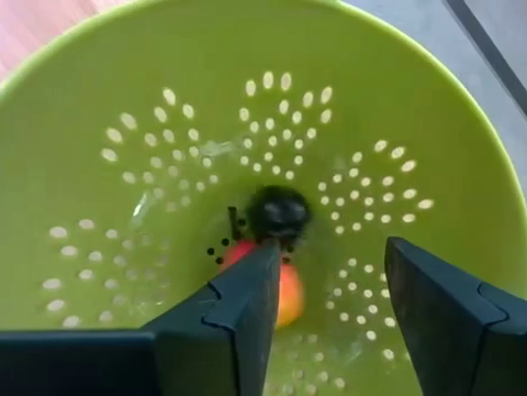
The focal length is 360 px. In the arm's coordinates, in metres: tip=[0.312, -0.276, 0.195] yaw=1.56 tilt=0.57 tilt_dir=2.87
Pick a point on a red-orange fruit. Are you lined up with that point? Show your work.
Red-orange fruit: pixel (289, 296)
Going straight down, the gripper lands at: (311, 261)
Offset right in the picture ≈ -0.010 m
Offset up in the picture ≈ -0.014 m
Picture right, in the arm's axes = (cos(yaw), sin(yaw)) = (cos(1.56), sin(1.56)) = (0.011, 1.000)
Picture up, in the arm's axes = (-sin(yaw), cos(yaw)) = (-1.000, 0.011)
Move = offset right × picture right + offset up × picture up = -0.010 × (0.011, 1.000) + (-0.014) × (-1.000, 0.011) = (0.014, -0.010) m
Goal = tip + move = (0.312, -0.276) + (0.014, -0.010) = (0.326, -0.286) m
Length of the move = √(0.014² + (-0.010)²) = 0.017 m
Lined up (within 0.02 m)? 0.017 < 0.02, so yes
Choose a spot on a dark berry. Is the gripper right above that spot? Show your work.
Dark berry: pixel (278, 212)
Going straight down, the gripper lands at: (311, 261)
Offset right in the picture ≈ -0.015 m
Offset up in the picture ≈ 0.020 m
Picture right, in the arm's axes = (cos(yaw), sin(yaw)) = (cos(1.56), sin(1.56)) = (0.011, 1.000)
Picture up, in the arm's axes = (-sin(yaw), cos(yaw)) = (-1.000, 0.011)
Move = offset right × picture right + offset up × picture up = -0.015 × (0.011, 1.000) + 0.020 × (-1.000, 0.011) = (-0.020, -0.015) m
Goal = tip + move = (0.312, -0.276) + (-0.020, -0.015) = (0.292, -0.291) m
Length of the move = √((-0.020)² + (-0.015)²) = 0.025 m
Lined up (within 0.02 m)? 0.025 ≥ 0.02, so no
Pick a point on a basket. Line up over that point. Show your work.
Basket: pixel (178, 110)
Going straight down, the gripper lands at: (311, 261)
Offset right in the picture ≈ -0.054 m
Offset up in the picture ≈ 0.051 m
Picture right, in the arm's axes = (cos(yaw), sin(yaw)) = (cos(1.56), sin(1.56)) = (0.011, 1.000)
Picture up, in the arm's axes = (-sin(yaw), cos(yaw)) = (-1.000, 0.011)
Move = offset right × picture right + offset up × picture up = -0.054 × (0.011, 1.000) + 0.051 × (-1.000, 0.011) = (-0.052, -0.053) m
Goal = tip + move = (0.312, -0.276) + (-0.052, -0.053) = (0.260, -0.329) m
Length of the move = √((-0.052)² + (-0.053)²) = 0.074 m
Already lined up (within 0.02 m)? 0.074 ≥ 0.02, so no
